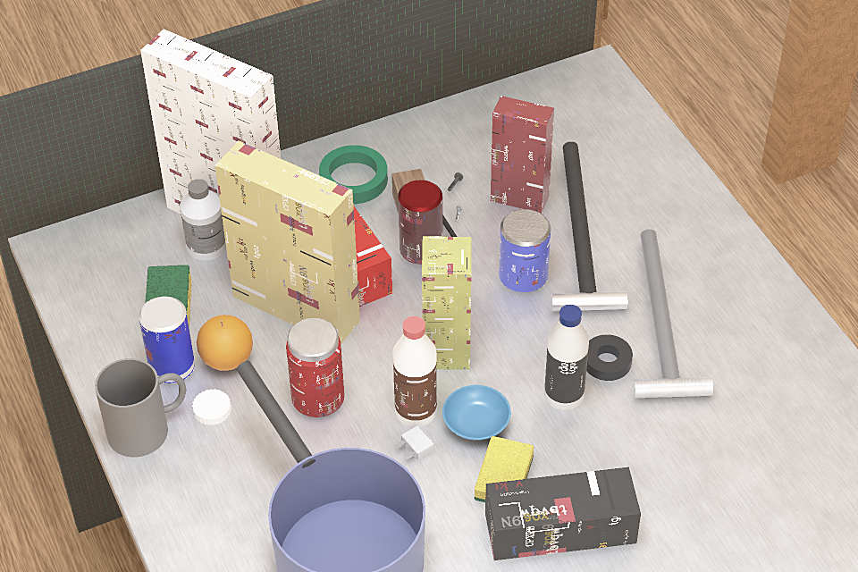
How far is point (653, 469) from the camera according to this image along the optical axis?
8.008 ft

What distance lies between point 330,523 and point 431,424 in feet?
0.705

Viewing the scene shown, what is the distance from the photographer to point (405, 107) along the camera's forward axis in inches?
119.12

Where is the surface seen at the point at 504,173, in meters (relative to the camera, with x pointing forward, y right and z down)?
(2.728, 0.116, -0.172)

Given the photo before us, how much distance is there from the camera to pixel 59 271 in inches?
106.06

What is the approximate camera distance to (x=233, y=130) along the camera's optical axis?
2.545 metres

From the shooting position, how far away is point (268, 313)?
2.633 meters

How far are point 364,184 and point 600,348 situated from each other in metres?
0.477

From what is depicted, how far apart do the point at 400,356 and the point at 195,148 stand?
48.7cm

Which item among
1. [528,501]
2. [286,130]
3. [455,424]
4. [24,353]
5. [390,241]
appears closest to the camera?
[528,501]

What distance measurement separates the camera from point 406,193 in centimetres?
262.6

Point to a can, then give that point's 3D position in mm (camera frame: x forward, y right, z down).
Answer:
(524, 250), at (2583, 138, -51)

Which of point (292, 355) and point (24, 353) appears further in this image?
point (24, 353)

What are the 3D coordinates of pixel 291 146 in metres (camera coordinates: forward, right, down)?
(2.972, -0.229, -0.234)

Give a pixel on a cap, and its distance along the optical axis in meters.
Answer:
(212, 407), 2.503 meters

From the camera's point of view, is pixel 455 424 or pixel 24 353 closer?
pixel 455 424

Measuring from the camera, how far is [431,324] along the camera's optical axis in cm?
248.6

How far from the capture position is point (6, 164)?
273.1cm

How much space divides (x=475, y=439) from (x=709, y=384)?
0.344 m
